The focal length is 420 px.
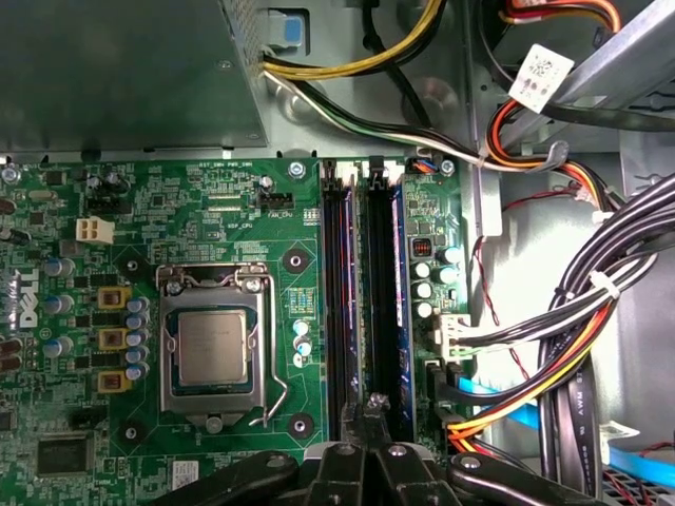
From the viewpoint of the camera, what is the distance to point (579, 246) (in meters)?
0.220

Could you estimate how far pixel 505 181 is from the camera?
0.219 meters

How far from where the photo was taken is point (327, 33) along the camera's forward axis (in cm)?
21.8

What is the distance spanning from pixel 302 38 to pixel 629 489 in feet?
0.815

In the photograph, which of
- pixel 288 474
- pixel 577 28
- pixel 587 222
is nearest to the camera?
pixel 288 474

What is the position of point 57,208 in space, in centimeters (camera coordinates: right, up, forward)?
(-13.0, 2.4, 19.3)

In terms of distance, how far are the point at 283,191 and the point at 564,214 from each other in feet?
0.487

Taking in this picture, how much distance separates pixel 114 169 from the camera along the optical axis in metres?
0.196

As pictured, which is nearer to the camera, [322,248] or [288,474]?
[288,474]

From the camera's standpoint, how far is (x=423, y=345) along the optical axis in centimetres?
19.4

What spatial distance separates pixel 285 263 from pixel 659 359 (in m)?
0.202

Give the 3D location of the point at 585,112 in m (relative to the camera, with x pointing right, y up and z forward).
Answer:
(0.084, 0.049, 0.139)

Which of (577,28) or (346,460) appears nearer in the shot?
(346,460)

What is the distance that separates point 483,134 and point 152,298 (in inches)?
7.09

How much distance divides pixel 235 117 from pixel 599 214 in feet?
0.504

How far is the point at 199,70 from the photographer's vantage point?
13.7 cm

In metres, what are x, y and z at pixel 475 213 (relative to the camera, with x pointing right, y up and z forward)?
(0.070, 0.023, 0.211)

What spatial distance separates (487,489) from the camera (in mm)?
90

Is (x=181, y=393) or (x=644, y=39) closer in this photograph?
(x=644, y=39)

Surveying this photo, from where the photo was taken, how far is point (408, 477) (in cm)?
9.1

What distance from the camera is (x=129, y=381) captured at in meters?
0.185

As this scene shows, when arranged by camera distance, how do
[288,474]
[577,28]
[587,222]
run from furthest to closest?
[587,222]
[577,28]
[288,474]
